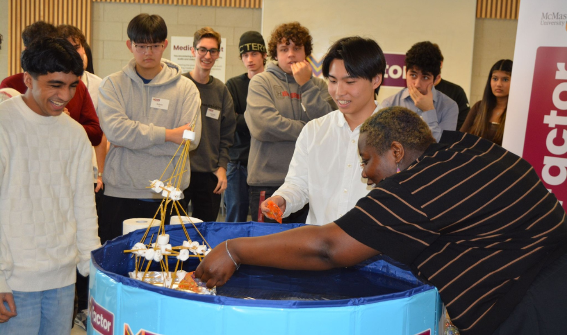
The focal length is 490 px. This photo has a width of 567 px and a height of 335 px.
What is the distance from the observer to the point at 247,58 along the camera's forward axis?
4074 millimetres

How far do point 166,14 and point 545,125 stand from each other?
6069 mm

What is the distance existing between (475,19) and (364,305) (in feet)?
25.0

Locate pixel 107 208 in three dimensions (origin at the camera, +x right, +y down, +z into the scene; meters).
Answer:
(-1.01, 0.23, 2.81)

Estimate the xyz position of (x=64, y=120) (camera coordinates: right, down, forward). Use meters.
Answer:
(-0.86, -0.18, 1.91)

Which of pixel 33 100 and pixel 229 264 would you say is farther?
pixel 33 100

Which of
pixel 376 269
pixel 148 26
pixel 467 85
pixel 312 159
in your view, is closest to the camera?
pixel 376 269

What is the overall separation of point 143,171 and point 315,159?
112 cm

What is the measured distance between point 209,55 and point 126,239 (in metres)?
2.21

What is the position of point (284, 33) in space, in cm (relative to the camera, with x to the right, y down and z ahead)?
(1, -89, 324)

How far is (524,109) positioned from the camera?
331 centimetres

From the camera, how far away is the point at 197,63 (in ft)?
11.8

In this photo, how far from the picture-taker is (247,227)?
6.18 feet

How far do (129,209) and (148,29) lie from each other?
3.36ft

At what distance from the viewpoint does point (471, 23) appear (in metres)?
7.55

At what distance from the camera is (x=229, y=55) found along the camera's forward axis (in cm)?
775

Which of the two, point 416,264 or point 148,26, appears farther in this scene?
point 148,26

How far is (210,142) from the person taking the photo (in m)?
3.57

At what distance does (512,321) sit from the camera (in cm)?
128

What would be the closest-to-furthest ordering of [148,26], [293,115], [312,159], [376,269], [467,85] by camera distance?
[376,269], [312,159], [148,26], [293,115], [467,85]

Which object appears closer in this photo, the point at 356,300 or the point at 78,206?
the point at 356,300

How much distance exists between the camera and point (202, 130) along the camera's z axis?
354 cm

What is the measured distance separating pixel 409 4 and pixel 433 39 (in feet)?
2.13
